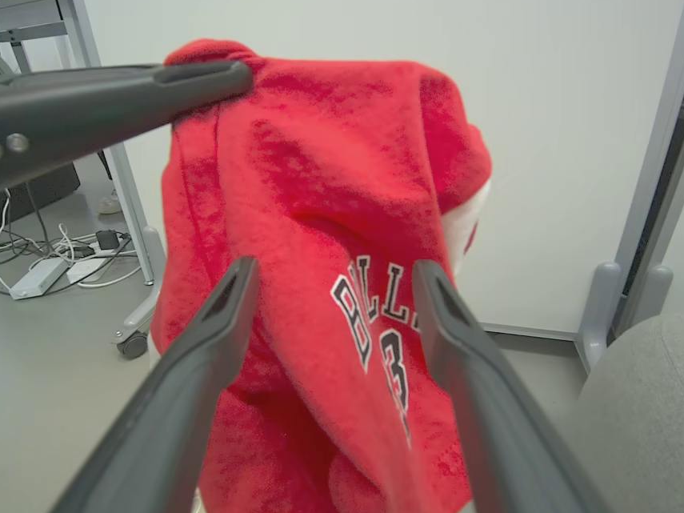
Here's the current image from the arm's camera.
Measured from the camera, the point at (69, 178) is 198 centimeters away.
Measured from the camera, the point at (672, 361) is 36 centimeters away.
Measured from the camera, the point at (326, 262) is 11 centimeters away.
